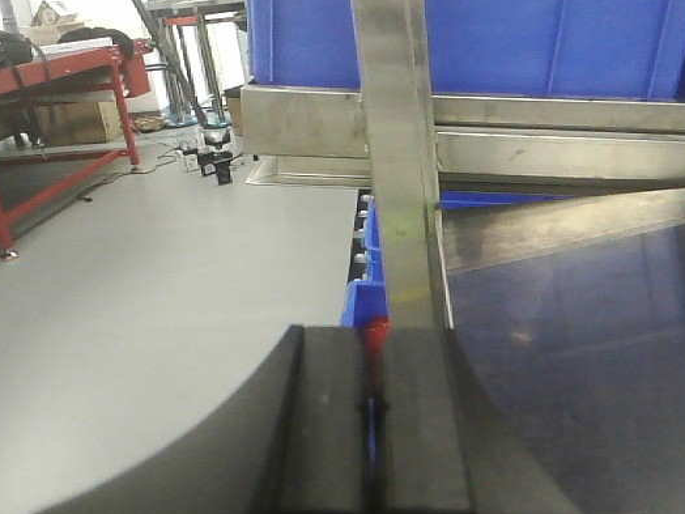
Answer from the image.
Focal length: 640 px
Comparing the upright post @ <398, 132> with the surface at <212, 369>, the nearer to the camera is the upright post @ <398, 132>.
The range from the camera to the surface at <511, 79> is 0.65 m.
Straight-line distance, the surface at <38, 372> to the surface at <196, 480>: 2.08 m.
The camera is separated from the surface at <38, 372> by 1.93 m.
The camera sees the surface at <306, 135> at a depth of 0.64 m.
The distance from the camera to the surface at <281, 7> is 0.64 m.
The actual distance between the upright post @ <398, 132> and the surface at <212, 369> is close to 1.37 m.
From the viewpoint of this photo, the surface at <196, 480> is 0.07 m away.
